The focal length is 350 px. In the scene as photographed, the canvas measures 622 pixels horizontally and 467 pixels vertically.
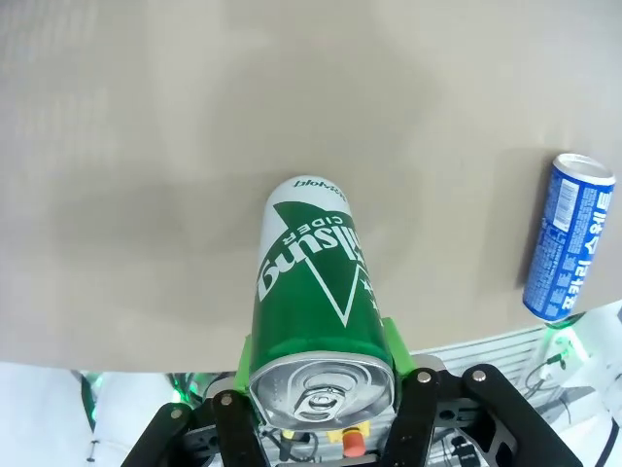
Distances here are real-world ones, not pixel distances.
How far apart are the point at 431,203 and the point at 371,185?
47 millimetres

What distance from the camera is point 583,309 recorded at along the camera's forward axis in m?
0.326

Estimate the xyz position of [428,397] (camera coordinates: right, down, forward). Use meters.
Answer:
(0.033, 0.045, 0.089)

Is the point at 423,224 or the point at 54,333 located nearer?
the point at 423,224

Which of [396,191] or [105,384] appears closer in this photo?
[396,191]

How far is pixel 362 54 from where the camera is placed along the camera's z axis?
18.2 cm

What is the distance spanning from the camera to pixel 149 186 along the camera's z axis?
0.696 ft

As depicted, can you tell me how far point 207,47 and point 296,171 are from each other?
94 millimetres

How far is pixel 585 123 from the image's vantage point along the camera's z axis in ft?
0.682

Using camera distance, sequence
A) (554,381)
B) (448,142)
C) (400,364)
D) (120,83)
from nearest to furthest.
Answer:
(400,364) < (120,83) < (448,142) < (554,381)

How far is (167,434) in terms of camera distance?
89 mm

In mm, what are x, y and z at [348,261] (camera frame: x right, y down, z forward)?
(14, 8, 135)

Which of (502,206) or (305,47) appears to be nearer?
(305,47)

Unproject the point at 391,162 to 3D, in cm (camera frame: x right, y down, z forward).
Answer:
(5.0, -4.9, 21.9)

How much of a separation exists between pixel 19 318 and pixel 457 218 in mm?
417

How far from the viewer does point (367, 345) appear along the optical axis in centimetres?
9.9

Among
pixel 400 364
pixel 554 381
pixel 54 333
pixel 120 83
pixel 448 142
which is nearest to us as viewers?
pixel 400 364

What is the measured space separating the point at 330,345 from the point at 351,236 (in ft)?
0.217

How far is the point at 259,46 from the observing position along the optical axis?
0.175 m

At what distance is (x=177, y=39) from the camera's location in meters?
0.167

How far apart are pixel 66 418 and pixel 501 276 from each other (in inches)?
70.99

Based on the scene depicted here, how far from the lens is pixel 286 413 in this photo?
107 millimetres

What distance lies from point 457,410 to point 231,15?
209mm
